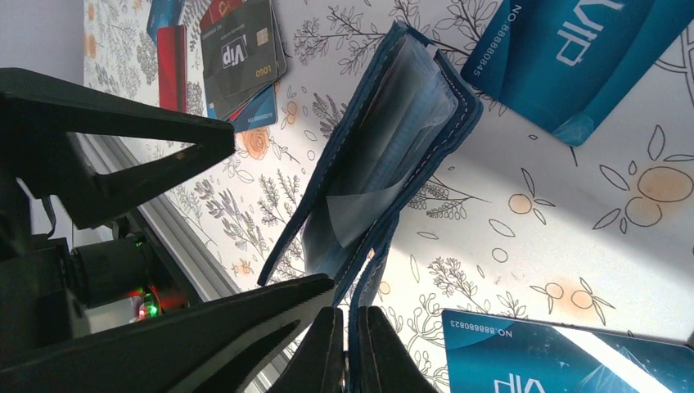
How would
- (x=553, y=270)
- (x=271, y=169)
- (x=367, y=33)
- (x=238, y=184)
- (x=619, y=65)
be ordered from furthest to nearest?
(x=238, y=184) → (x=271, y=169) → (x=367, y=33) → (x=553, y=270) → (x=619, y=65)

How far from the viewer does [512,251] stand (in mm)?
140

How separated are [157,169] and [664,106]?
0.19m

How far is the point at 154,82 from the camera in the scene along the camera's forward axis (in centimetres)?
33.5

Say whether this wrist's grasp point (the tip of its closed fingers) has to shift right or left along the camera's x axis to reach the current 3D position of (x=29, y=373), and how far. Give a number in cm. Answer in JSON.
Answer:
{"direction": "left", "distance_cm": 5.5}

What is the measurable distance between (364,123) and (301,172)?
0.12 metres

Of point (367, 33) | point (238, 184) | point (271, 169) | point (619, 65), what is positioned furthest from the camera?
point (238, 184)

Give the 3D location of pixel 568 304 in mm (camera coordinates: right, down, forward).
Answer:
(82, 39, 129)

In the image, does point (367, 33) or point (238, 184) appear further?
point (238, 184)

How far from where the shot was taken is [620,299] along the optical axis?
119mm

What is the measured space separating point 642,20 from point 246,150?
0.22m

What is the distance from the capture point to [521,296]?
140mm

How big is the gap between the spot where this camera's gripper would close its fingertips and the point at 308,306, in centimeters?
1.7

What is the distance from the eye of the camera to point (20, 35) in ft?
1.44

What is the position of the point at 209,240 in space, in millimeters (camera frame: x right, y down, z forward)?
(-120, 35, 303)

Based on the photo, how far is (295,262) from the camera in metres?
0.23

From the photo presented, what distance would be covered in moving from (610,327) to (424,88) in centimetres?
10.6

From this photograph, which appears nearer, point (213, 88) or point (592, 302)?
point (592, 302)

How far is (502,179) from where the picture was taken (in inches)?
5.48

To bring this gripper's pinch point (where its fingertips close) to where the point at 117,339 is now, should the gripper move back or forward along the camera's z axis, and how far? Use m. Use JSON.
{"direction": "back", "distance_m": 0.028}

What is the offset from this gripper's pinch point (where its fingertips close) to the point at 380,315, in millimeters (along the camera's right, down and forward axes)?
(6, -6, -11)

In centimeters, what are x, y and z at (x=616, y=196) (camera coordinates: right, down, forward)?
(8.9, -0.1, 11.6)

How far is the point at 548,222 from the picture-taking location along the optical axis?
13.0 centimetres

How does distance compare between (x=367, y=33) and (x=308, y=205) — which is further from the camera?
(x=367, y=33)

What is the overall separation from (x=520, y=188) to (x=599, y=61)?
49 mm

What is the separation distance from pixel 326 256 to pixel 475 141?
0.255 ft

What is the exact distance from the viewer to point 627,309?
0.386 feet
